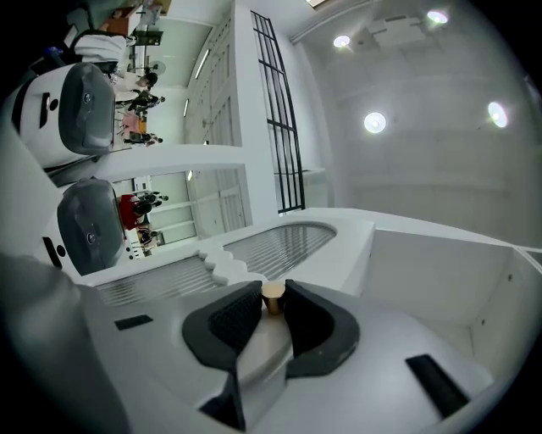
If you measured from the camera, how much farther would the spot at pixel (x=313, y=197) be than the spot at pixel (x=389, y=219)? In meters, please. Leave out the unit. 2.79
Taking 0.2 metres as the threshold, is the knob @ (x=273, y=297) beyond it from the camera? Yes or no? no
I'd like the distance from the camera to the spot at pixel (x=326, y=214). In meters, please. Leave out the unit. 1.71
